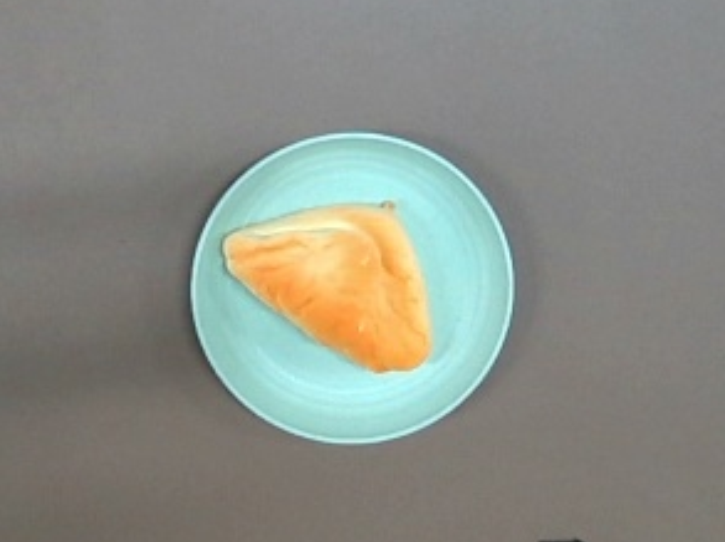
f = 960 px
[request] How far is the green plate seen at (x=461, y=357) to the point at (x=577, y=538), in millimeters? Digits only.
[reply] 158
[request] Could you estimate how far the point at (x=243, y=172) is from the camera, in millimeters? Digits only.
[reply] 591
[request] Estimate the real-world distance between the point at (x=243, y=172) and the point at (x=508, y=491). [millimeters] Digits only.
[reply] 277
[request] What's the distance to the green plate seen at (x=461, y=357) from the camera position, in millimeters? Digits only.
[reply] 615
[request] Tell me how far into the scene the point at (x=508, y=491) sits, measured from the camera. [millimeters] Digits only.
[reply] 652
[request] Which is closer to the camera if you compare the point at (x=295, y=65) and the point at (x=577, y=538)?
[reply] point at (x=295, y=65)
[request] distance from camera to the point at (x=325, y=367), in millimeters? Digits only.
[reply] 617
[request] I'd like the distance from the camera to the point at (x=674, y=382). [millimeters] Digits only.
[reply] 639
